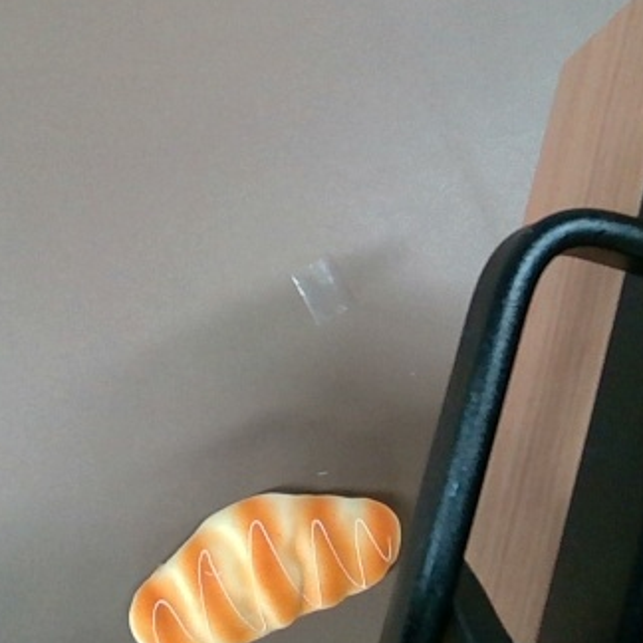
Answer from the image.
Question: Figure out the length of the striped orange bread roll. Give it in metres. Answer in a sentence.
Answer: The true length of the striped orange bread roll, not its pixel size, is 0.137 m.

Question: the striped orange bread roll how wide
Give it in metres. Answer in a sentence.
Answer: The breadth of the striped orange bread roll is about 0.061 m.

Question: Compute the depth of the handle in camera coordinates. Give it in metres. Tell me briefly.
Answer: The depth at the handle is 0.129 m.

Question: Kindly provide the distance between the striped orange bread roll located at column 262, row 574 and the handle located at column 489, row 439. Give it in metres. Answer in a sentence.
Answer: The Euclidean distance from the striped orange bread roll to the handle measures 0.259 m.

